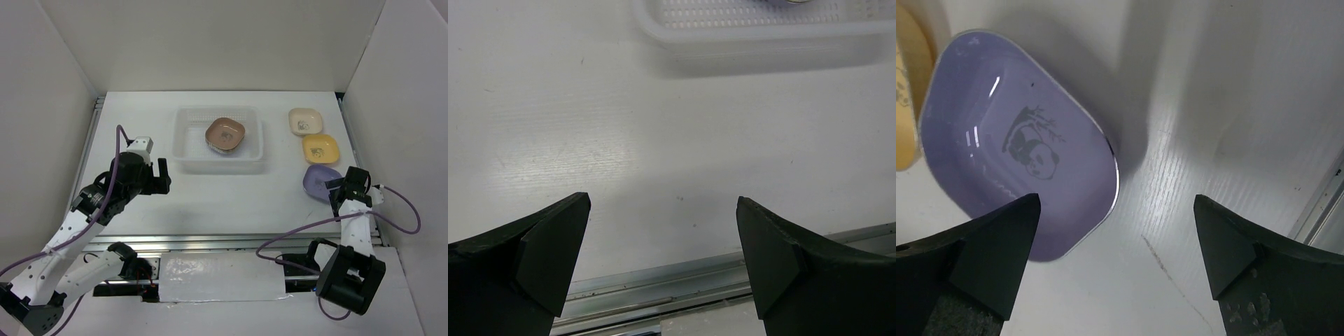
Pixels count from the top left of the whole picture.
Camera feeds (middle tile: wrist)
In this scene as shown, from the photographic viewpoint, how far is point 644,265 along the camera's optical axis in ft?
1.141

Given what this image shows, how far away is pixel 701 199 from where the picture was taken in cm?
35.9

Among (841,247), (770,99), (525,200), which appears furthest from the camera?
(770,99)

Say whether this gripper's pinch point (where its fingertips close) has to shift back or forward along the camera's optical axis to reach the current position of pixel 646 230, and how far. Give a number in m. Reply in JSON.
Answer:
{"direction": "forward", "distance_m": 0.199}

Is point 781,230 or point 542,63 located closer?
point 781,230

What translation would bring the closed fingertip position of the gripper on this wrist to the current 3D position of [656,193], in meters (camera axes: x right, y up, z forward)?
(-0.013, -0.013, 0.201)

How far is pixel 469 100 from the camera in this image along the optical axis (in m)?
0.320

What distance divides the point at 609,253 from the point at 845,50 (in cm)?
42.9

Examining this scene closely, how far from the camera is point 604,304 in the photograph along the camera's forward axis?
341 millimetres

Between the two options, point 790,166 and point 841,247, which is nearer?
point 841,247

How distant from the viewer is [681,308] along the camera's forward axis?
1.168 ft

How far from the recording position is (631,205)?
0.346 meters

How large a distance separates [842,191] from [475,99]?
1.620 ft

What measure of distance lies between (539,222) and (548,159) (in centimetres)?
25.6

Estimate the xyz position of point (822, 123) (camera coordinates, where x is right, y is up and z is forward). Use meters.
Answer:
(0.211, 0.067, 0.384)

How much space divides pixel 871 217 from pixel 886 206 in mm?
29

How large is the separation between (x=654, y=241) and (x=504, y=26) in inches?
12.57

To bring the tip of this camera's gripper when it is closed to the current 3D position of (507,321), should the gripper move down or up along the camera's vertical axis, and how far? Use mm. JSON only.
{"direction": "down", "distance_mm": 28}

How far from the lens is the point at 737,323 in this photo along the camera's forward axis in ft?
1.163

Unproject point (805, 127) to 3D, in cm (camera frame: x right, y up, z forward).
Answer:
(18.5, 6.0, 38.0)

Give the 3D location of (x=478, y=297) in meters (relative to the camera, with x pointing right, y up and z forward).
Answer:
(-0.048, -0.031, 0.067)

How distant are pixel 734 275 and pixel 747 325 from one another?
0.215 feet

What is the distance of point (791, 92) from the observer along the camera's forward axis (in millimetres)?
378

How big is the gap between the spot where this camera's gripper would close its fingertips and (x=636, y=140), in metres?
0.208

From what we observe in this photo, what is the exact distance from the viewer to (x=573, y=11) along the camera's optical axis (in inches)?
13.27

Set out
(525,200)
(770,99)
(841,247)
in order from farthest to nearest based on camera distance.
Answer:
1. (770,99)
2. (525,200)
3. (841,247)
